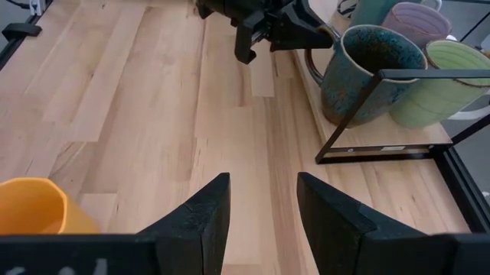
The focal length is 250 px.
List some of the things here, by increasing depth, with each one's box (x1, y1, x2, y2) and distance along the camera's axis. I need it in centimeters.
yellow mug: [0, 178, 99, 235]; 24.3 cm
green mug: [390, 40, 490, 128]; 31.6 cm
black metal rack: [315, 70, 490, 233]; 34.6 cm
pink mug: [382, 2, 452, 48]; 35.2 cm

